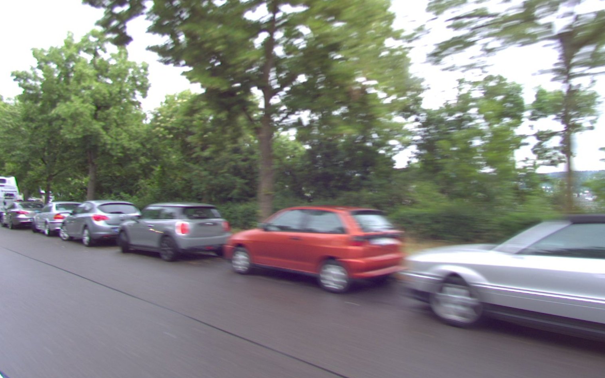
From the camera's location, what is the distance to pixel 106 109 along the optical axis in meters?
23.5

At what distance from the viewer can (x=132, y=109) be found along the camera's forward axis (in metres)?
23.7

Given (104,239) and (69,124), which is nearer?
(104,239)

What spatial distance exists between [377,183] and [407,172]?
11.3 feet

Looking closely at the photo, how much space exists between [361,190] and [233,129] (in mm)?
6434

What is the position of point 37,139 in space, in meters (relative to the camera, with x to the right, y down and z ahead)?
(-17.05, -3.15, 26.92)

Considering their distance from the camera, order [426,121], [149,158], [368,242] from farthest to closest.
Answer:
1. [149,158]
2. [426,121]
3. [368,242]

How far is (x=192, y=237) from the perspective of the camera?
388 inches

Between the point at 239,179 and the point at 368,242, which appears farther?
the point at 239,179

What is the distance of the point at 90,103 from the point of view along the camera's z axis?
1931cm

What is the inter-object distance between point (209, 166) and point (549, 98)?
1602 cm

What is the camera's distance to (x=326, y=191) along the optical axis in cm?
1650

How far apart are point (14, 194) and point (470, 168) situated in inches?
1195

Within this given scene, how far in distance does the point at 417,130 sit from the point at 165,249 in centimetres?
1005

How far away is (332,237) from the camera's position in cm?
646

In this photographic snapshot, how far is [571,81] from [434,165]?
1062cm

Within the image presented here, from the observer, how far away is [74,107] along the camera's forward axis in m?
17.8

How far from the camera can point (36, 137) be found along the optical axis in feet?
87.6

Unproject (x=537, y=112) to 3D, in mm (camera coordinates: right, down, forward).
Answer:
(10940, -3457, 17963)

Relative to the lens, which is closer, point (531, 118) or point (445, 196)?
point (445, 196)

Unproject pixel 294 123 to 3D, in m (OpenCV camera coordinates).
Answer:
(-0.20, -1.70, 10.79)

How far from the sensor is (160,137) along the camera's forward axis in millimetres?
20759

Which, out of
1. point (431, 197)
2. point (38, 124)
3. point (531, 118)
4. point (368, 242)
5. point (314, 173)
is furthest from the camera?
point (38, 124)
